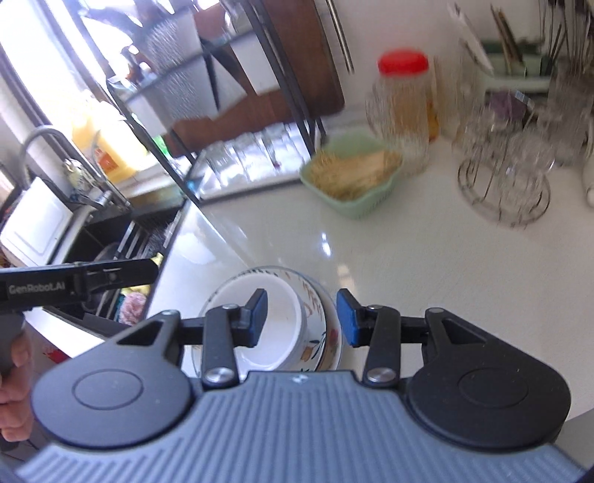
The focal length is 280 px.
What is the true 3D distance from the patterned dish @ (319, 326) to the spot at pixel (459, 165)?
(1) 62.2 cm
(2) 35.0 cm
2
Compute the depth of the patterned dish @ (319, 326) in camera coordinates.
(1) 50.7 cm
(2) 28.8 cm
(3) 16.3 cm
2
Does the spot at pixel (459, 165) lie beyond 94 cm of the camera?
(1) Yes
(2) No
2
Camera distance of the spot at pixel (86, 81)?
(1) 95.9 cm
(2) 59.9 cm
2
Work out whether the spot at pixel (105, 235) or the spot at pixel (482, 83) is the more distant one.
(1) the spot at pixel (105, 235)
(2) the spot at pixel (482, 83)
1
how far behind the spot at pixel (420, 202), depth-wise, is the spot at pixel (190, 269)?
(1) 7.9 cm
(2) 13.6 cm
1
